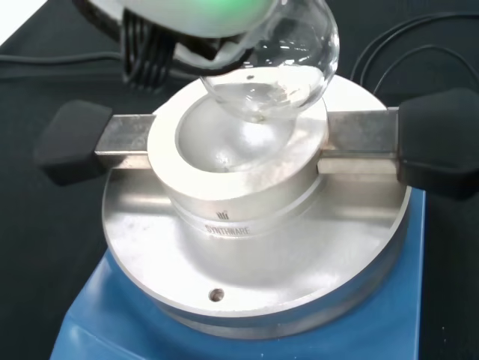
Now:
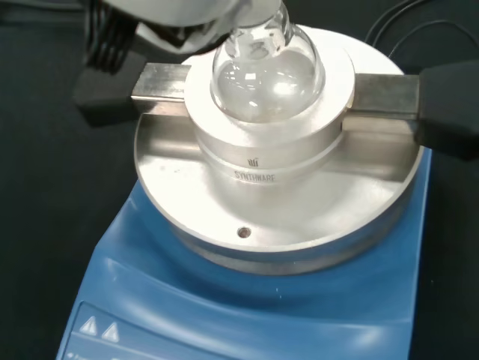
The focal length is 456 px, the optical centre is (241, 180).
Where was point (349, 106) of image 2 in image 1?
[323, 147]
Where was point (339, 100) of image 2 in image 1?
[311, 142]
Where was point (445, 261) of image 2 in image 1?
[455, 305]
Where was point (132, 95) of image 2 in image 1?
[95, 150]
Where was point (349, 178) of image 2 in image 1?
[333, 225]
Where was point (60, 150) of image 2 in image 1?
[45, 207]
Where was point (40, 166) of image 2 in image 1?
[23, 225]
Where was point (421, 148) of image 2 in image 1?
[408, 187]
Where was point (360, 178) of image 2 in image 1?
[345, 224]
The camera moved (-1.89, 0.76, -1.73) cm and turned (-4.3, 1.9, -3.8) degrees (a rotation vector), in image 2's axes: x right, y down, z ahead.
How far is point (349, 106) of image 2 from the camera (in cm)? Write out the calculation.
Match in image 1: (323, 147)
Lens distortion: small
With the camera's turn undone = (323, 147) rotated by (4.3, -1.9, 3.8) degrees = (311, 118)
Shift in x = 311 - 349 = -38 px
Pixels from centre = 311 - 241 = 70 px
Depth = (focal length * move right - pixels from centre * move ahead) / shift = (456 * (-1.89) - 70 * (-1.73)) / (-38) = (-861.84 - (-121.1)) / (-38) = -740.74 / (-38) = 19.5 cm
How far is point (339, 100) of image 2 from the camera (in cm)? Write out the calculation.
Match in image 1: (311, 142)
Lens distortion: small
With the camera's turn undone = (311, 142) rotated by (4.3, -1.9, 3.8) degrees = (300, 112)
Shift in x = 300 - 339 = -39 px
Pixels from centre = 300 - 241 = 59 px
Depth = (focal length * move right - pixels from centre * move ahead) / shift = (456 * (-1.89) - 59 * (-1.73)) / (-39) = (-861.84 - (-102.07)) / (-39) = -759.77 / (-39) = 19.5 cm
